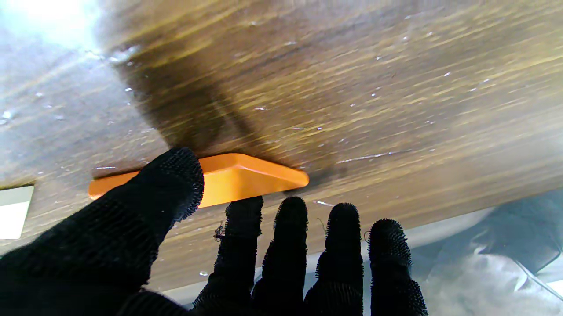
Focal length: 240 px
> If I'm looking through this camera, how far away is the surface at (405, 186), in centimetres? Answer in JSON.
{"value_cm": 20.2}
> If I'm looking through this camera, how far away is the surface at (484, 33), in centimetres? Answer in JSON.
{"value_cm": 7.9}
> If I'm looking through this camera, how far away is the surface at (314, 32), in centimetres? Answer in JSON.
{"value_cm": 6.8}
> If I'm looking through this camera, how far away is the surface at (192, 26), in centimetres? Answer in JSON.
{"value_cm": 6.0}
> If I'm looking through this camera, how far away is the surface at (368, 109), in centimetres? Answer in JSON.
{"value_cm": 10.4}
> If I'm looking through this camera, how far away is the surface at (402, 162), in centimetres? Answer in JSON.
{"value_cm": 15.7}
